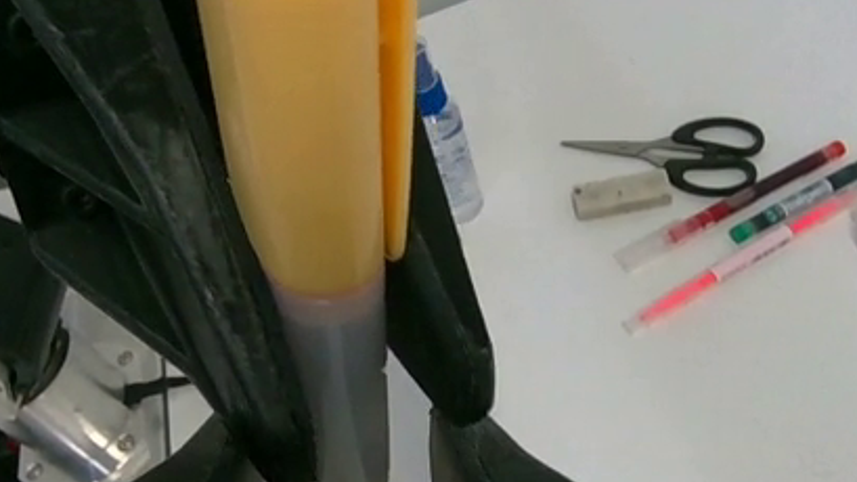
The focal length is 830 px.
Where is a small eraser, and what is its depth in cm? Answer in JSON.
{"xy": [640, 191], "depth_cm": 47.4}
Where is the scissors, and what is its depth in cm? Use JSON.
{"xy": [682, 154], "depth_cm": 49.0}
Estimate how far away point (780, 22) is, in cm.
52.9
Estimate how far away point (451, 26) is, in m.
0.621
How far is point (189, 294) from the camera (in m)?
0.101
